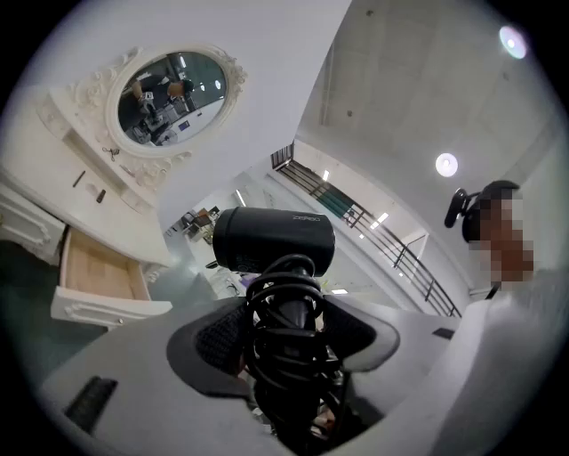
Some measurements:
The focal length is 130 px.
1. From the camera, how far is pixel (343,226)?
That's 9 feet.
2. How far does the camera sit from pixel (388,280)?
8 feet from the camera.
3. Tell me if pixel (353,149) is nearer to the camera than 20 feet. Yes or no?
yes
